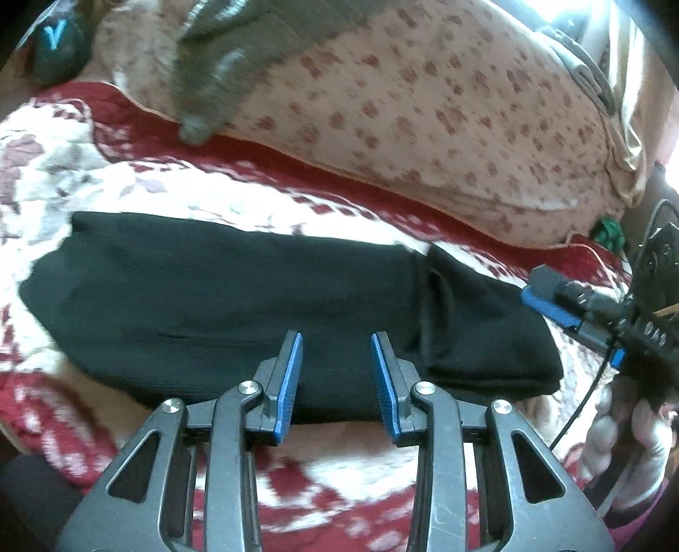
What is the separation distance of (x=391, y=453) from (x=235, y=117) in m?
0.491

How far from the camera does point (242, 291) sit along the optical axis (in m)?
0.162

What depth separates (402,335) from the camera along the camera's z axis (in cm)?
17.8

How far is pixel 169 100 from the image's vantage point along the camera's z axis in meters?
0.322

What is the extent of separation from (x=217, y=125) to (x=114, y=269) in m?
0.328

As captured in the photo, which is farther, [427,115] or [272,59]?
[427,115]

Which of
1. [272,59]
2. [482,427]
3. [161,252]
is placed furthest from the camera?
[272,59]

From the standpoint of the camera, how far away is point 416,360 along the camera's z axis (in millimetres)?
166

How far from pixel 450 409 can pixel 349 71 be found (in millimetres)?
486

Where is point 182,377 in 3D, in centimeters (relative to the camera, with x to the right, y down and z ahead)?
(-8.0, 5.2, 11.2)

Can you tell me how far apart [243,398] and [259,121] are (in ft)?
1.409

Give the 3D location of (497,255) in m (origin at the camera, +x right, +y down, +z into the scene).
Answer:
(0.300, -0.041, 0.419)

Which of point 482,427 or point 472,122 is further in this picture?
point 472,122

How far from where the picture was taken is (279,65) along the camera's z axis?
1.088ft

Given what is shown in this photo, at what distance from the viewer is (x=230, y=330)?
146 mm

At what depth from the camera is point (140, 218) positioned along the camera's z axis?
0.512 ft

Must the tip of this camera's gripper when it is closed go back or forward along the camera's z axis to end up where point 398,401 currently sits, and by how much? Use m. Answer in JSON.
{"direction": "back", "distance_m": 0.058}

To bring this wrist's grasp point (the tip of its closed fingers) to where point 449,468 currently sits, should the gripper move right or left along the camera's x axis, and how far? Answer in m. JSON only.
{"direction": "right", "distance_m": 0.027}

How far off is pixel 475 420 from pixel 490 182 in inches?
19.34

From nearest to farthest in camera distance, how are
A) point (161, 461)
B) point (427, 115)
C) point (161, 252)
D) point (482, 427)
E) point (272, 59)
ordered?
point (161, 461)
point (482, 427)
point (161, 252)
point (272, 59)
point (427, 115)

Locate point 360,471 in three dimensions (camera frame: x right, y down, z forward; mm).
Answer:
(16, 127, 136)

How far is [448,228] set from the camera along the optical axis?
408mm

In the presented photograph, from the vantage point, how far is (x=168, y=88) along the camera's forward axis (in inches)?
12.16

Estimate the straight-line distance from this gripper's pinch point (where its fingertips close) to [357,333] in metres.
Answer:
0.044

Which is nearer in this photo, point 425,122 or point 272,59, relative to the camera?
point 272,59

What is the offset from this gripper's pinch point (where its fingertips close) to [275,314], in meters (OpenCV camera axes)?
(-0.038, -0.012, 0.032)

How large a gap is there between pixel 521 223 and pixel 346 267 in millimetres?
481
